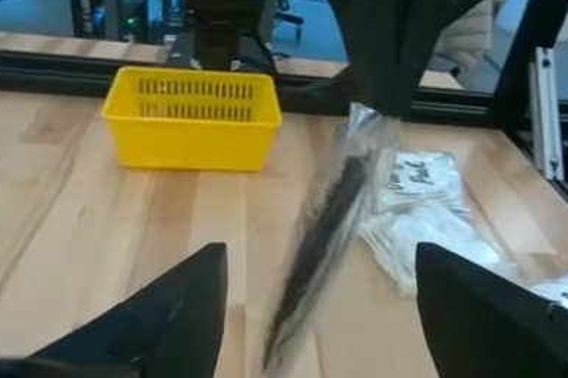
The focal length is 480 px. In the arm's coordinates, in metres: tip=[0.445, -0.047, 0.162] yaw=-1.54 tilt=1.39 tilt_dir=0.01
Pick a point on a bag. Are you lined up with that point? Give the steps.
Bag: at (314, 252)
Spot straight below the gripper: below the picture
Offset right in the picture ≈ -0.002 m
Offset up in the picture ≈ 0.011 m
Picture right, in the arm's axes = (cos(yaw), sin(yaw)) = (cos(-1.54), sin(-1.54)) = (0.031, -1.000)
Picture up, in the arm's axes = (-sin(yaw), cos(yaw)) = (1.000, 0.031)
Move = offset right * picture right + offset up * picture up = -0.002 * (0.031, -1.000) + 0.011 * (1.000, 0.031) = (0.011, 0.002) m
New position = tip + move = (0.445, -0.047) + (0.011, 0.002) = (0.456, -0.045) m
Distance to move = sqrt(0.011^2 + 0.002^2) = 0.011 m
Lined up (within 0.02 m)? 0.011 < 0.02, so yes
